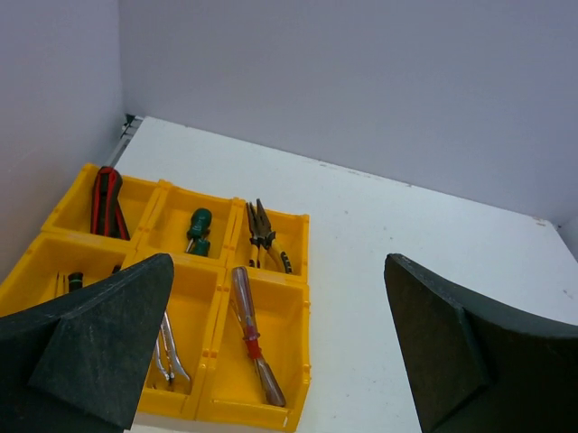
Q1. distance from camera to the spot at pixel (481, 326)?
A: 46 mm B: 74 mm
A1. B

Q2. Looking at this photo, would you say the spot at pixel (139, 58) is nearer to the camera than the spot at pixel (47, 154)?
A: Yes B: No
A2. B

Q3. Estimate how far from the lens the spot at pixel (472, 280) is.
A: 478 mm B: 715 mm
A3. B

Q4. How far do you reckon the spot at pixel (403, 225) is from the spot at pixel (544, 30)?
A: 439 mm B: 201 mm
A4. A

